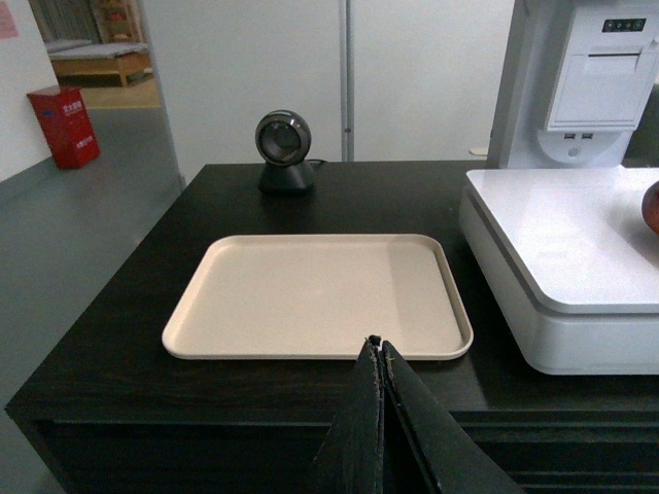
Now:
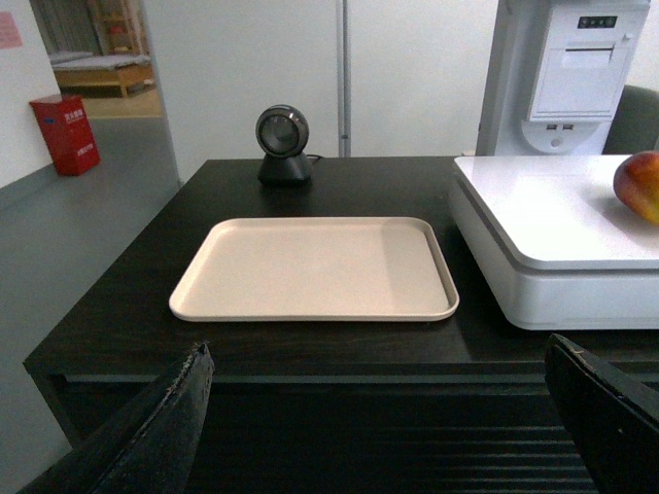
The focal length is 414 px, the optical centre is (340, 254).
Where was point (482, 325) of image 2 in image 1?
[498, 365]
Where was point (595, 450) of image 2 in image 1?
on the gripper
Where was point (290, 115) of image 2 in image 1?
[291, 122]
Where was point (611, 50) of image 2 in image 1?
[637, 56]
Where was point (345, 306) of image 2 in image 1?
[350, 340]
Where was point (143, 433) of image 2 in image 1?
on the gripper
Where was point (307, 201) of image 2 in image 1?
[309, 212]
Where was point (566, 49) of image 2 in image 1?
[589, 55]
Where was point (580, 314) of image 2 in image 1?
[606, 359]
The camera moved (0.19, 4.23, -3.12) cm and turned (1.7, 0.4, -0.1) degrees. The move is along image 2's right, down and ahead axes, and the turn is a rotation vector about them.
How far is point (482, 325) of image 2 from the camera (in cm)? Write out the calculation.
In image 1: (498, 365)
Lens distortion: small
Corrected for the turn = (498, 365) rotated by (-1.7, -0.4, 0.1) degrees = (496, 378)
Parallax in y = 378 - 325 = 53 px
Pixels from centre = 378 - 254 = 124 px
Depth = (focal length × move down - pixels from centre × move ahead) / parallax = (414 × 4.23 - 124 × (-3.12)) / 53 = (1751.22 - (-386.88)) / 53 = 2138.1 / 53 = 40.3 cm
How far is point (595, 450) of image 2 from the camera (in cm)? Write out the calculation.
In image 1: it moves with the camera, so can't triangulate
Estimated depth ≈ 7.7 cm
